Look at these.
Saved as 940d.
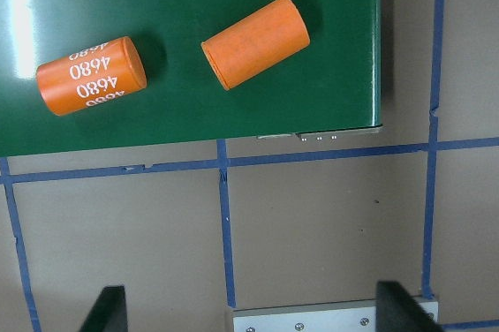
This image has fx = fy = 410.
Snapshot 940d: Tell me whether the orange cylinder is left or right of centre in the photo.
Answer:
Left.
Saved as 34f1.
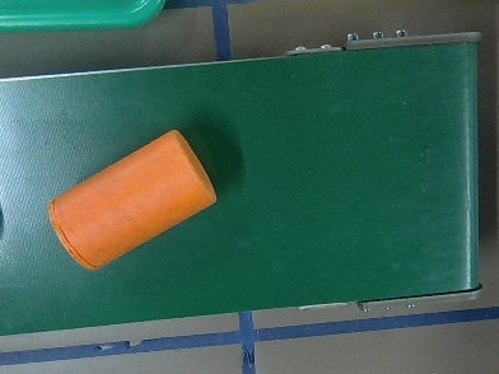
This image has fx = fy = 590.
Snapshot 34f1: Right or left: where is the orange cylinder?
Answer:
Left.
